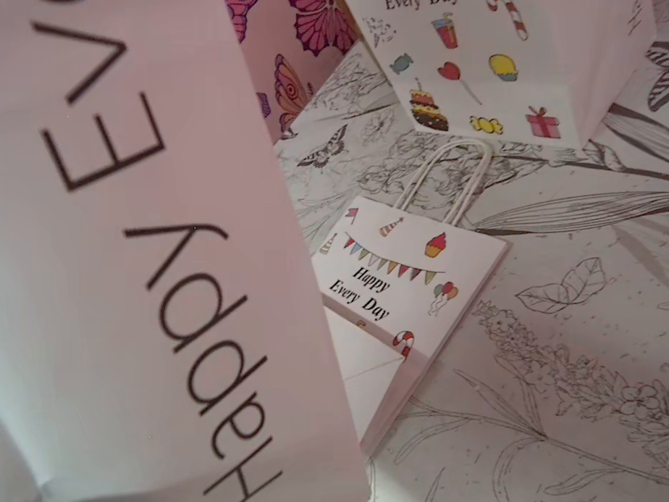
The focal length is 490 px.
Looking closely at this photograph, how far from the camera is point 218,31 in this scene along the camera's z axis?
0.323 feet

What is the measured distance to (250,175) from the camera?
10.8cm

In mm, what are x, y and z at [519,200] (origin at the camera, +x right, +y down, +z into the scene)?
(172, -44, 463)

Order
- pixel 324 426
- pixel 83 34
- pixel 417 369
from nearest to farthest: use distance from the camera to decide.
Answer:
pixel 83 34, pixel 324 426, pixel 417 369

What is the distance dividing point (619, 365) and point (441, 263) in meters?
0.169

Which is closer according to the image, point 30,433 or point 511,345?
point 30,433

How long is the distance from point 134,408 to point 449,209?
0.441 m

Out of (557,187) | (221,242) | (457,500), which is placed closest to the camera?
(221,242)

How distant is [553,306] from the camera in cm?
38.3

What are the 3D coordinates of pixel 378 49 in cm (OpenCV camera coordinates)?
(4.7, -20.3, 53.5)

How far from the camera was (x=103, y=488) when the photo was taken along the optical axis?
10.0cm

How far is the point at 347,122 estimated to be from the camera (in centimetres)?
72.2

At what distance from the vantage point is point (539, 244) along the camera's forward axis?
0.423 metres

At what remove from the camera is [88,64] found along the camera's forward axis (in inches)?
3.28

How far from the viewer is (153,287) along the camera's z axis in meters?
0.098

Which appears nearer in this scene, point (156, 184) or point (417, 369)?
point (156, 184)

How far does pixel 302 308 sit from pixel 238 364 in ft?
0.067

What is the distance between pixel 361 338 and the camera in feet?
1.407

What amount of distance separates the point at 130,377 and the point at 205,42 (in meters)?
0.065

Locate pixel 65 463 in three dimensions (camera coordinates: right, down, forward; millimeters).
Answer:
(-53, 39, 95)

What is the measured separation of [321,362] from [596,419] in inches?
10.60
